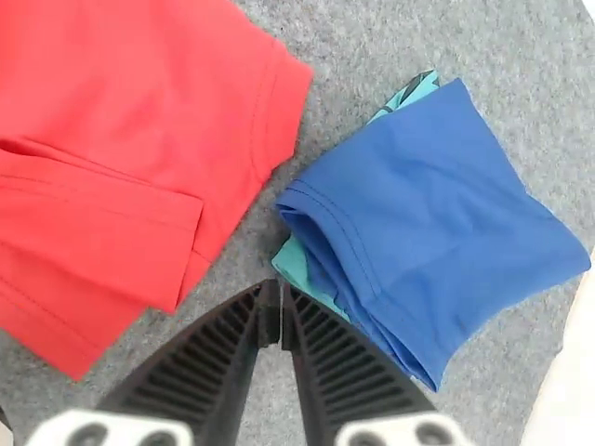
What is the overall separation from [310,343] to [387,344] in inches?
6.11

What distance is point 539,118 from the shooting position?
39.7 cm

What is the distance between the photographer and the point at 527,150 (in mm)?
392

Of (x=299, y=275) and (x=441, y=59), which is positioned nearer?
(x=299, y=275)

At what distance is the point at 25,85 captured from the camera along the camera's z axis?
0.632 ft

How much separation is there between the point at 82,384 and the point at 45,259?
0.069 meters

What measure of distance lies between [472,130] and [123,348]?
24.8cm

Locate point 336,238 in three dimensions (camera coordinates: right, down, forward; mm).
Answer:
(16, 8, 225)

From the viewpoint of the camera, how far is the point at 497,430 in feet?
1.333

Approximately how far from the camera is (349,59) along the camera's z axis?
0.924 feet

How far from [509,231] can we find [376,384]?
0.227 meters

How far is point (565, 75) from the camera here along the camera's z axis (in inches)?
16.25

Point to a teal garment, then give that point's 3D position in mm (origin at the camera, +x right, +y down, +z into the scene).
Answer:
[409,94], at (71, -89, 289)

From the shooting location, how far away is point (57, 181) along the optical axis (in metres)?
0.202

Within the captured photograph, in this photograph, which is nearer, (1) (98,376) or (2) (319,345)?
(2) (319,345)

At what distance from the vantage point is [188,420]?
7.8 cm

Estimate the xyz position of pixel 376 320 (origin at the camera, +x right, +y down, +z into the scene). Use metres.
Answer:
(0.040, 0.056, 0.242)

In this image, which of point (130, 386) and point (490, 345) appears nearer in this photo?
point (130, 386)

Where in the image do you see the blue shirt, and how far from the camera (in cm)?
(438, 233), 26.7 cm
